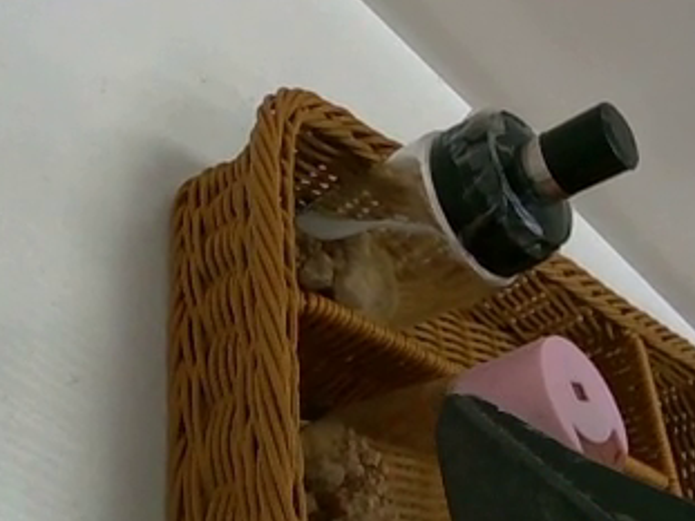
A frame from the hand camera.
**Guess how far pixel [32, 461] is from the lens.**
10.0 in.

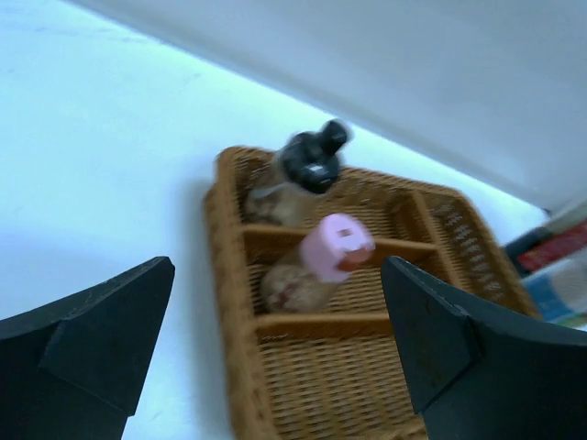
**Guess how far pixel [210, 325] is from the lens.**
12.4 in.

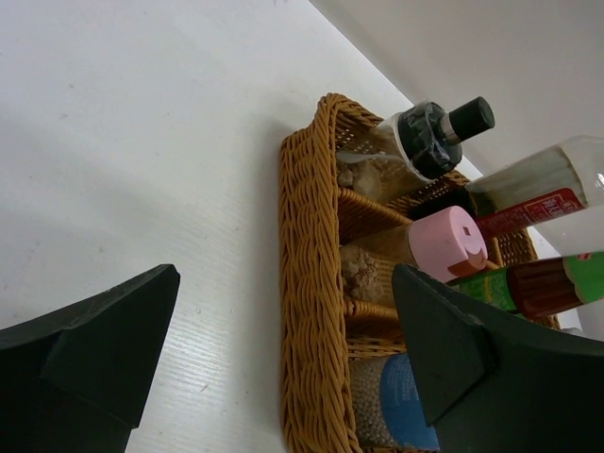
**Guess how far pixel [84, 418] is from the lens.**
3.4 in.

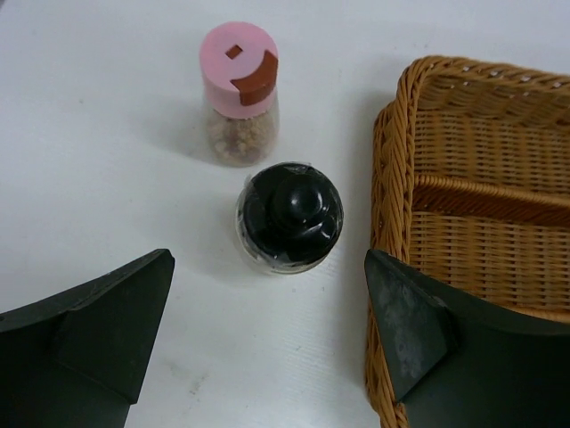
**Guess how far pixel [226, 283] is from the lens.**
11.1 in.

